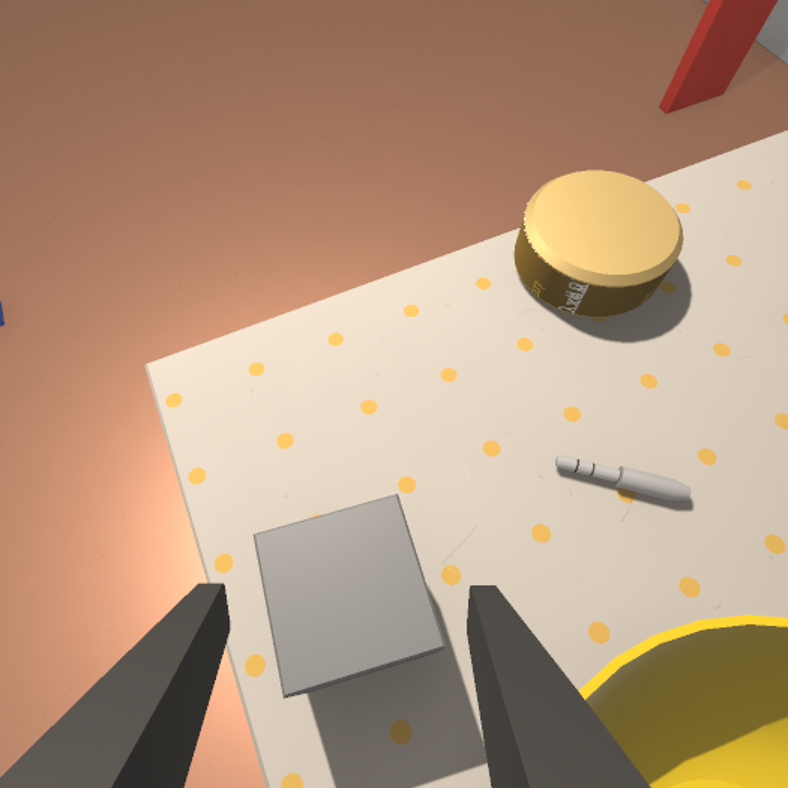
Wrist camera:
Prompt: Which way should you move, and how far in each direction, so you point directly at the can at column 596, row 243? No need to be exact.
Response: 12 cm right / 8 cm up

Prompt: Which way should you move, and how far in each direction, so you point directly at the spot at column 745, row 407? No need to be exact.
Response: 20 cm right / 0 cm up

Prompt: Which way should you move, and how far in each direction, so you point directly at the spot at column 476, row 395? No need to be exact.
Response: 6 cm right / 0 cm up

